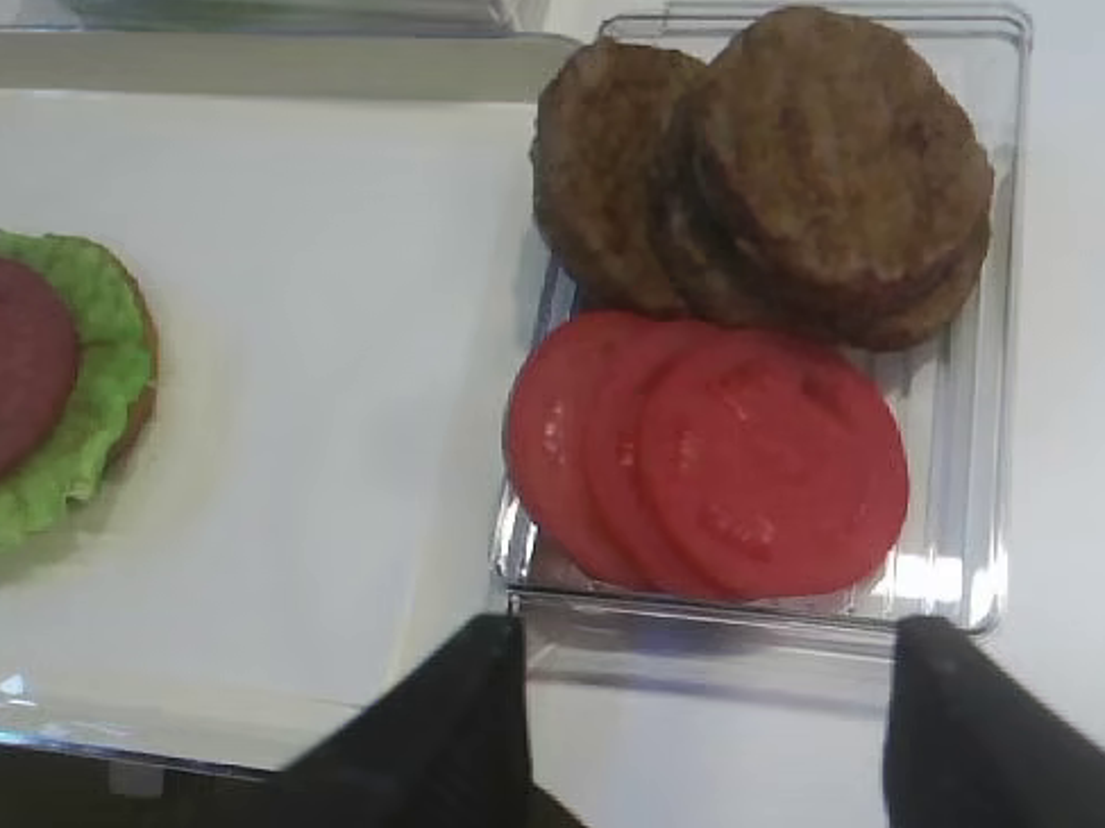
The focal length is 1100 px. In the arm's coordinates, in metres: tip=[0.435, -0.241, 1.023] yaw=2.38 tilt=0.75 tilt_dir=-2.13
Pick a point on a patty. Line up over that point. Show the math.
Patty: at (606, 105)
Where the gripper would land: (836, 805)
Gap right in the picture ≈ -0.055 m
Gap up in the picture ≈ 0.194 m
Picture right, in the arm's axes = (cos(yaw), sin(yaw)) = (cos(2.38), sin(2.38)) = (-0.724, 0.690)
Picture up, in the arm's axes = (-sin(yaw), cos(yaw)) = (-0.690, -0.724)
Move = gap right × picture right + gap up × picture up = -0.055 × (-0.724, 0.690) + 0.194 × (-0.690, -0.724) = (-0.094, -0.178) m
Goal = tip + move = (0.435, -0.241) + (-0.094, -0.178) = (0.341, -0.419) m
Length of the move = √((-0.094)² + (-0.178)²) = 0.201 m
Already lined up (within 0.02 m)? 0.201 ≥ 0.02, so no
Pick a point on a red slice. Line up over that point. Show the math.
Red slice: at (774, 463)
Where the gripper would land: (836, 805)
Gap right in the picture ≈ -0.012 m
Gap up in the picture ≈ 0.091 m
Picture right, in the arm's axes = (cos(yaw), sin(yaw)) = (cos(2.38), sin(2.38)) = (-0.724, 0.690)
Picture up, in the arm's axes = (-sin(yaw), cos(yaw)) = (-0.690, -0.724)
Move = gap right × picture right + gap up × picture up = -0.012 × (-0.724, 0.690) + 0.091 × (-0.690, -0.724) = (-0.054, -0.074) m
Goal = tip + move = (0.435, -0.241) + (-0.054, -0.074) = (0.381, -0.315) m
Length of the move = √((-0.054)² + (-0.074)²) = 0.092 m
Already lined up (within 0.02 m)? 0.092 ≥ 0.02, so no
